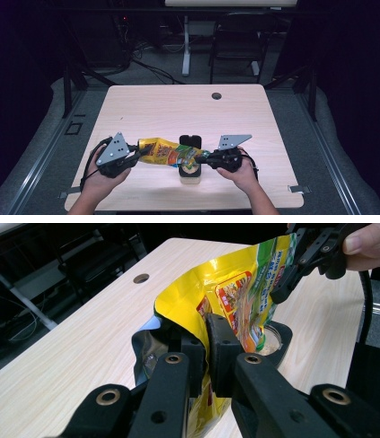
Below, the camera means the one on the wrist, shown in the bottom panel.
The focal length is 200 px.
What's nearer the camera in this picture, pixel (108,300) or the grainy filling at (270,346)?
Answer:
the grainy filling at (270,346)
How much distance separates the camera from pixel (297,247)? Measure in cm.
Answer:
around 22.0 cm
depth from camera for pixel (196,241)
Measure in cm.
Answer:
around 66.7 cm
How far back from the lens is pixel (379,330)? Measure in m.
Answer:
around 0.926 m
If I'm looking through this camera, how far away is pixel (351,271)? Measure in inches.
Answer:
around 16.6 in
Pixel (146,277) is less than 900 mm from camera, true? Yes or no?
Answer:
yes
